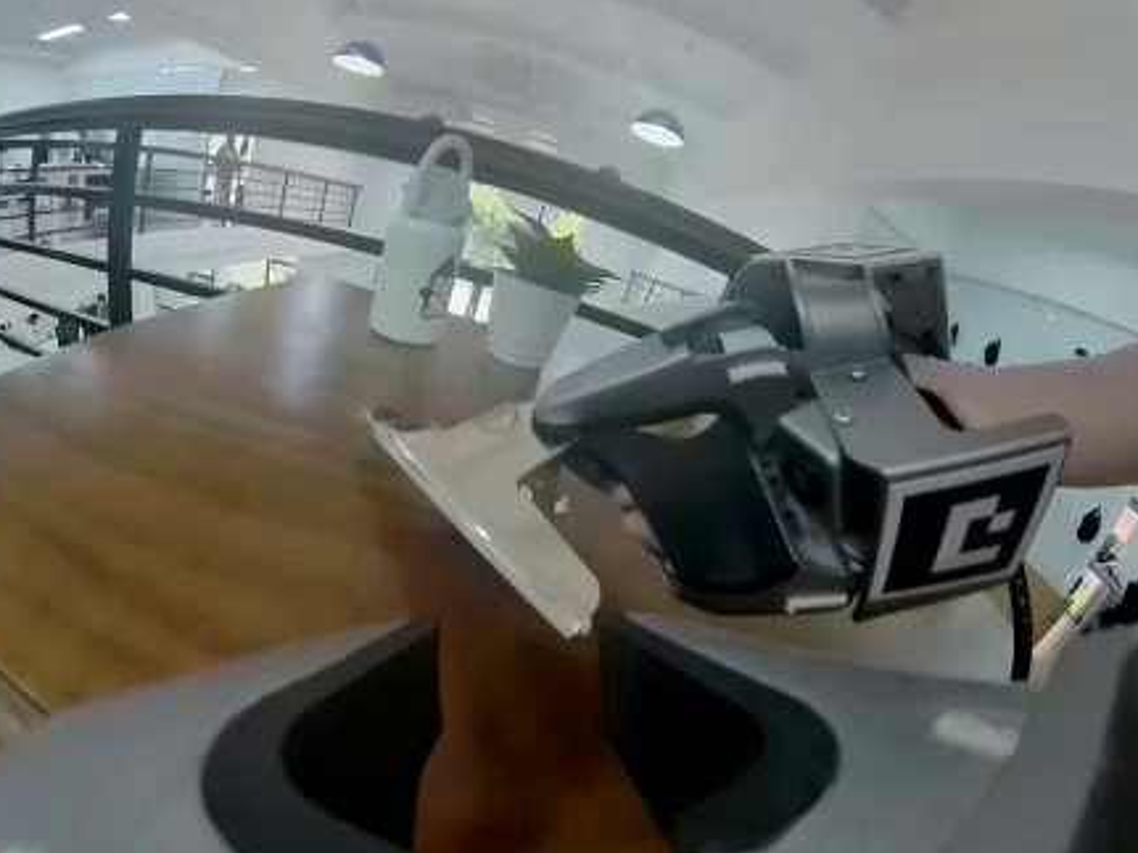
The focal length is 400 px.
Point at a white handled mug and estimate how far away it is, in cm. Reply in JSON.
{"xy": [423, 273], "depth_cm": 38.0}
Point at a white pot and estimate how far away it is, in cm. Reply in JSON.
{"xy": [539, 283], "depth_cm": 40.8}
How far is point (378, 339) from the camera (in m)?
0.405
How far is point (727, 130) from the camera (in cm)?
362.1
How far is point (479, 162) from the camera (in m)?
0.599
